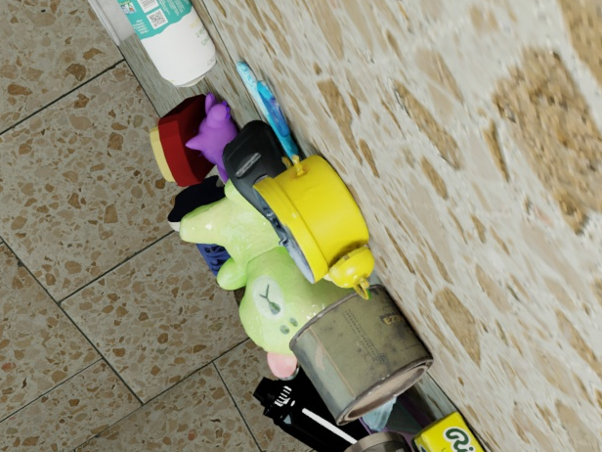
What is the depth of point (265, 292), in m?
0.81
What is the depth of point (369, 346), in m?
0.67
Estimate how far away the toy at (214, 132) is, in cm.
101.3
